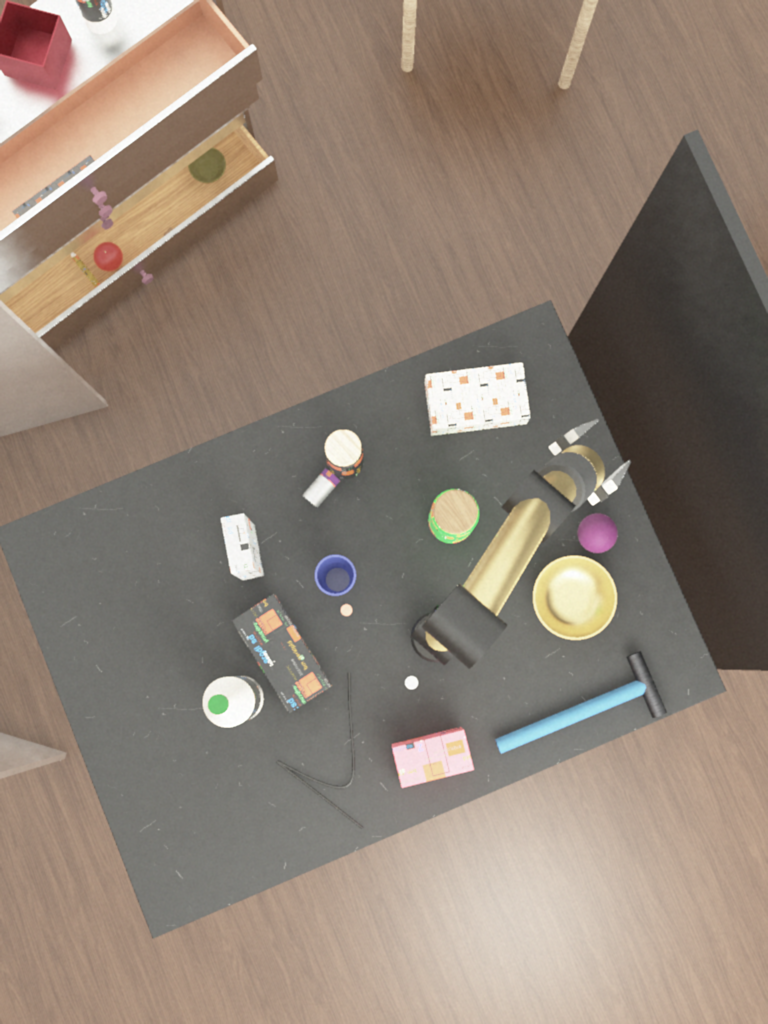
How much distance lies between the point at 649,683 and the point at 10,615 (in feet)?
4.92

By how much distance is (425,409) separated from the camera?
2.16 m

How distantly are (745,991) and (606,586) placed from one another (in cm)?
120.3

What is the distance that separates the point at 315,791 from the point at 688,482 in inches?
33.56

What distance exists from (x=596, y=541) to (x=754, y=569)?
26.5cm

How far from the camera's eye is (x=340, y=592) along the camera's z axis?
204.2 cm

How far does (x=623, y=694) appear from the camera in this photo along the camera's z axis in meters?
2.08

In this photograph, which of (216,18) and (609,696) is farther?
(216,18)

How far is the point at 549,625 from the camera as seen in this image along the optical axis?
82.29 inches

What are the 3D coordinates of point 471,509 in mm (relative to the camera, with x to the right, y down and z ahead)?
(141, -4, 2005)

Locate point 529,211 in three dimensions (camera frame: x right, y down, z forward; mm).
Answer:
(345, -713, 2949)

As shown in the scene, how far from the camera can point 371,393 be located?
216.5 centimetres

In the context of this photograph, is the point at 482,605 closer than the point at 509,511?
Yes

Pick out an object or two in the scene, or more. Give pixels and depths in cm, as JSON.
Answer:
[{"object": "box", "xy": [432, 757], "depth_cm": 200.8}, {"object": "bowl", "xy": [574, 597], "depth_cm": 212.0}]

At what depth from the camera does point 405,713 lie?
2100 mm

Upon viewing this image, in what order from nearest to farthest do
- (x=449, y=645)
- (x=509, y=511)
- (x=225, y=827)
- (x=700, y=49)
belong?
1. (x=449, y=645)
2. (x=509, y=511)
3. (x=225, y=827)
4. (x=700, y=49)

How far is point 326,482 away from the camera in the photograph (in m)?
2.11

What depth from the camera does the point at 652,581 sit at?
6.981 ft
